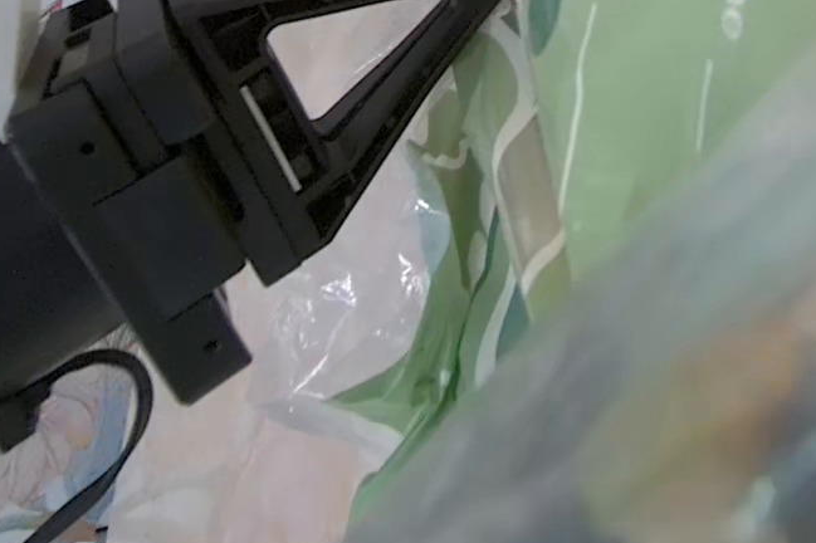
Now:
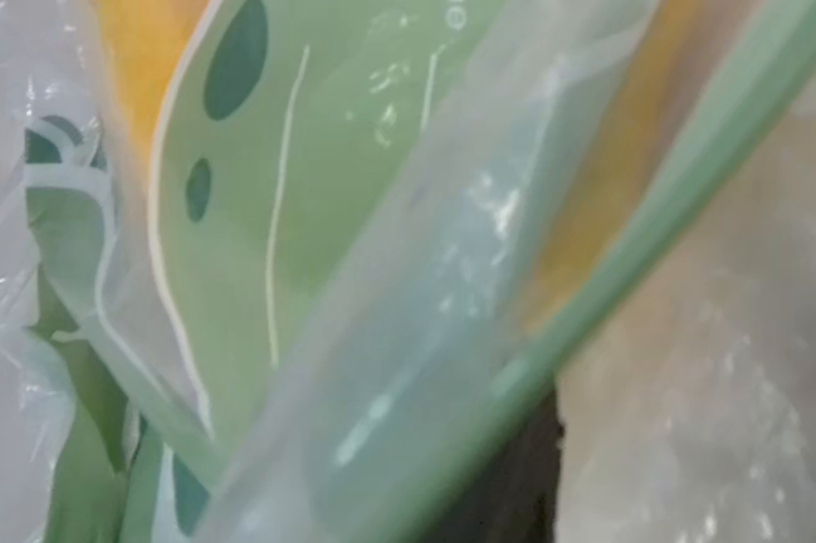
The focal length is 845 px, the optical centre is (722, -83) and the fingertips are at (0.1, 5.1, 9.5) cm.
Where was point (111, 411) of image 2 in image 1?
[466, 237]
